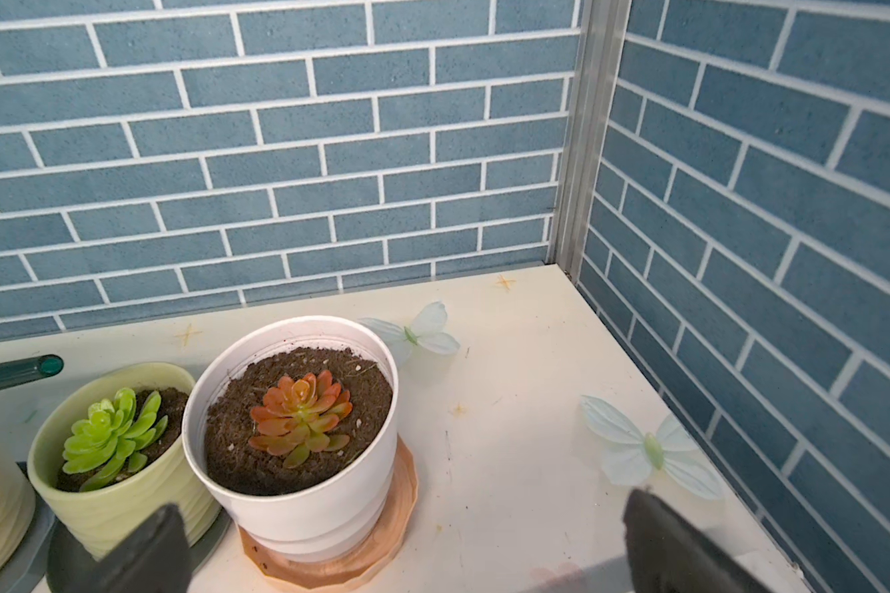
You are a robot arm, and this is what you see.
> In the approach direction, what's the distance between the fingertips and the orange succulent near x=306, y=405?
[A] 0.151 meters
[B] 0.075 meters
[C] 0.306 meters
[A] 0.151 meters
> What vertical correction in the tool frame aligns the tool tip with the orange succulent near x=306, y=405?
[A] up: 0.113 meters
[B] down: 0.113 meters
[B] down: 0.113 meters
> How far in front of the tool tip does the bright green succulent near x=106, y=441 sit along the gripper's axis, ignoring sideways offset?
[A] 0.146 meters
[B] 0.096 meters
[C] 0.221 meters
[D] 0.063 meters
[A] 0.146 meters
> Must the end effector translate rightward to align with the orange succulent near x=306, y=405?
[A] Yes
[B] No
[B] No
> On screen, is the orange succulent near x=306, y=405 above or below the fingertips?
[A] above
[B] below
[A] above
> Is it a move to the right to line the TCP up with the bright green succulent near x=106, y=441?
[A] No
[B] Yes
[A] No
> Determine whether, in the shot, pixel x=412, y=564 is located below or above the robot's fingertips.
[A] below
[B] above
[A] below
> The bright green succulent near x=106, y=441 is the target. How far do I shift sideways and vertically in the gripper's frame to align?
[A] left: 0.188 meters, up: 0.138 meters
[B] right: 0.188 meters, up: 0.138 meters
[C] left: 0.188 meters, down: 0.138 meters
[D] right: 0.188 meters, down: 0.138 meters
[C] left: 0.188 meters, down: 0.138 meters
